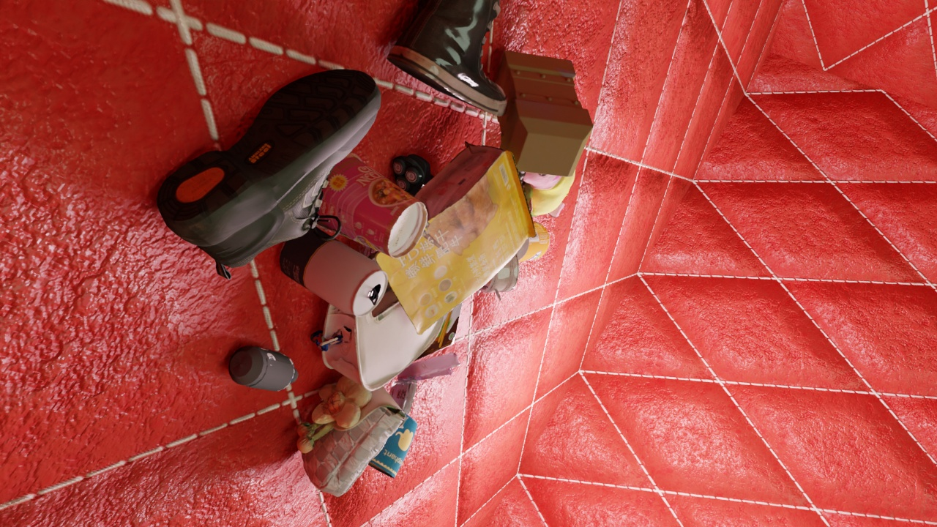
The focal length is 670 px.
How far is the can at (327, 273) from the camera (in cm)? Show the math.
Endpoints: (284, 244), (382, 298)
Actual size ≈ 12.4 cm
Size in pixels = √((382 - 284)² + (298 - 244)²) = 112 px
Depth = focal length × actual size / size in pixels = 670 × 12.4 / 112 = 74.2 cm
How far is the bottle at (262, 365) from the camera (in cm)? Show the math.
Endpoints: (229, 360), (296, 378)
Actual size ≈ 8.3 cm
Size in pixels = √((296 - 229)² + (378 - 360)²) = 69 px
Depth = focal length × actual size / size in pixels = 670 × 8.3 / 69 = 80.6 cm
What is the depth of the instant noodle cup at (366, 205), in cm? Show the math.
Endpoints: (327, 178), (417, 242)
Actual size ≈ 12.5 cm
Size in pixels = √((417 - 327)² + (242 - 178)²) = 110 px
Depth = focal length × actual size / size in pixels = 670 × 12.5 / 110 = 76.1 cm
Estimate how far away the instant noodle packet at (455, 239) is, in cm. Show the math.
Endpoints: (517, 173), (395, 296)
Actual size ≈ 22.9 cm
Size in pixels = √((517 - 395)² + (296 - 173)²) = 173 px
Depth = focal length × actual size / size in pixels = 670 × 22.9 / 173 = 88.7 cm
